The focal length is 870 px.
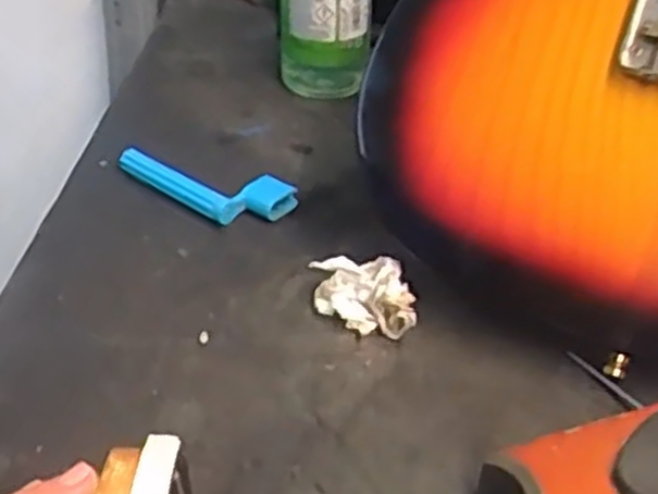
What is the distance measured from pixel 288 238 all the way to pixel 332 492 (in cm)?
17.6

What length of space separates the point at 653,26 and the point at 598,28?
0.081ft

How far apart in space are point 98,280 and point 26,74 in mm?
461

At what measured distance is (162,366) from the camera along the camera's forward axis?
1.341ft

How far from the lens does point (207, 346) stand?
0.422 m

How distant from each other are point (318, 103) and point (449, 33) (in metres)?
0.185

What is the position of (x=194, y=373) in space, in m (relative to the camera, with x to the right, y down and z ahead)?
(-0.063, 0.059, 0.408)

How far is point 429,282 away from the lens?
17.40 inches

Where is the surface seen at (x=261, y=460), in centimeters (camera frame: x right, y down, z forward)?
(-2.9, 9.1, 37.2)

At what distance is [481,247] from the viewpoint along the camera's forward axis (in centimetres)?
43.5

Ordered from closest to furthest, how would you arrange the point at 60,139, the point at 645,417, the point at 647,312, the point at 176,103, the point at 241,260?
the point at 645,417 → the point at 647,312 → the point at 241,260 → the point at 176,103 → the point at 60,139

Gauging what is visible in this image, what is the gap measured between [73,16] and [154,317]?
0.462 metres

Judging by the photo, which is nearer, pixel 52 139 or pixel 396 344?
pixel 396 344

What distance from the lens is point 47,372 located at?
16.18 inches

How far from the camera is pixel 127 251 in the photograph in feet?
1.605

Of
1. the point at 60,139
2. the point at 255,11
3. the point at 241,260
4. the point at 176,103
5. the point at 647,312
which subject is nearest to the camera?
the point at 647,312

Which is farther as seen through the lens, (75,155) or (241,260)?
(75,155)

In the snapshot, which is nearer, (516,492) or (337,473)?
(516,492)

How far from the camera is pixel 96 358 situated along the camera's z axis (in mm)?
416

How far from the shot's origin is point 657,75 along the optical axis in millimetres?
395

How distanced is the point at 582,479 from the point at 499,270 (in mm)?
139

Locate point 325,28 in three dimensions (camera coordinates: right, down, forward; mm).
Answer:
(-2, -147, 584)

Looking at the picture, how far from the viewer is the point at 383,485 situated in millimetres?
360
